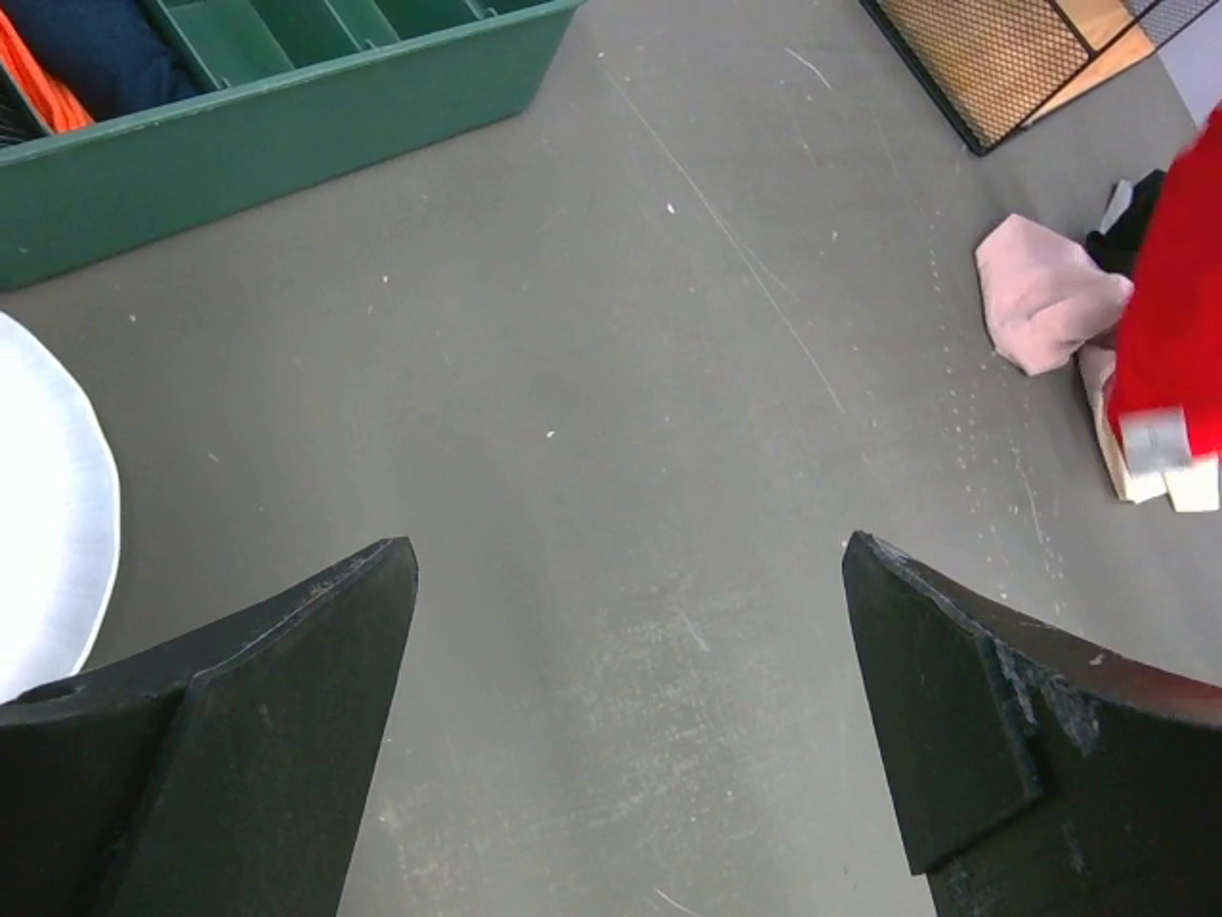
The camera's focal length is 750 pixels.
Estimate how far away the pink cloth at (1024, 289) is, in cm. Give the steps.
Physical size ~ 9.2 cm
Edge pixels: (977, 256), (1094, 338)
Apparent size = sqrt((1094 - 977)**2 + (338 - 256)**2) = 143 px
Depth = focal length * physical size / apparent size = 750 * 9.2 / 143 = 48.3 cm
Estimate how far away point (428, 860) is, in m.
0.29
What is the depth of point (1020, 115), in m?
0.52
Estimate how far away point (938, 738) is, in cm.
10.3
